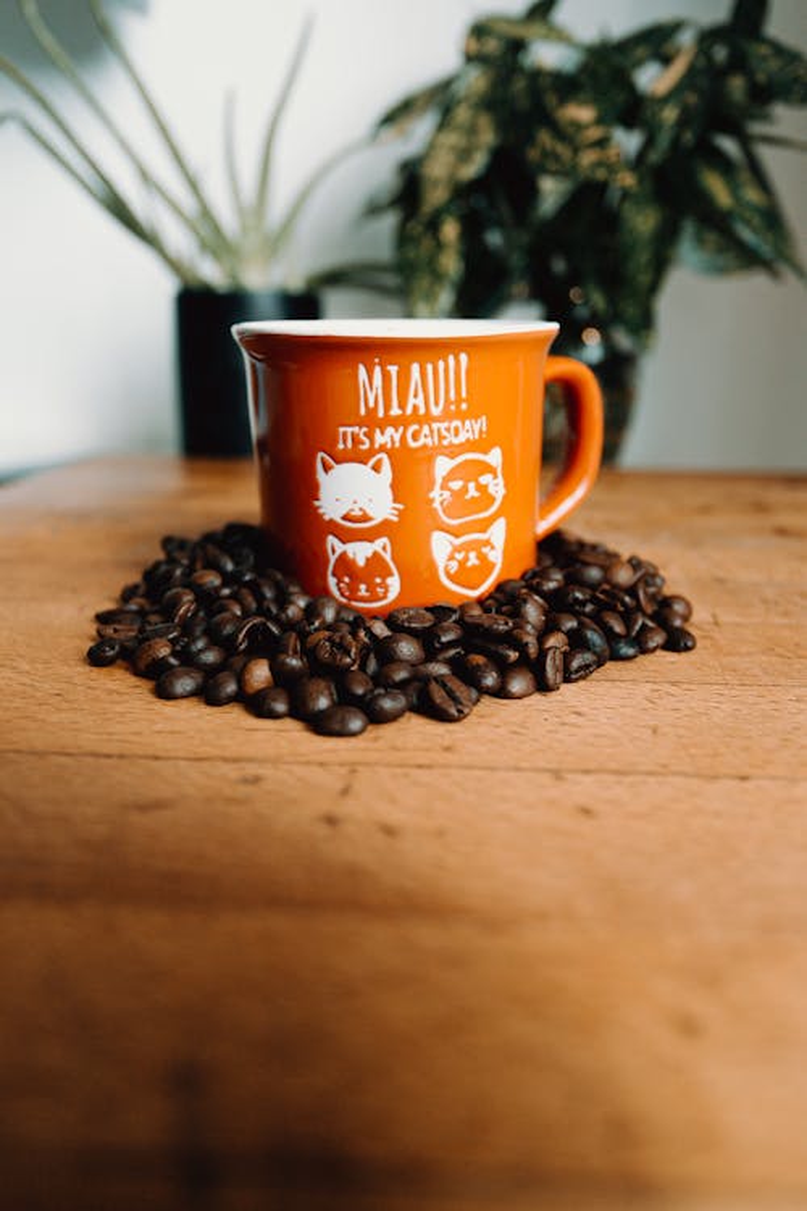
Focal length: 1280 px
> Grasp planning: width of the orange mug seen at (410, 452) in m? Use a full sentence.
To grasp the orange mug seen at (410, 452), the gripper must open about 0.082 metres.
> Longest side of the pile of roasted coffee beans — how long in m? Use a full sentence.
Based on the photo, the length of the pile of roasted coffee beans is estimated at 0.167 metres.
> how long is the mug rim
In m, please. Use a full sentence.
The actual length of the mug rim is close to 0.098 metres.
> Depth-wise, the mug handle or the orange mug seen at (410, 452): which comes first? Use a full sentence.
Out of the mug handle and the orange mug seen at (410, 452), closest to the camera is the orange mug.
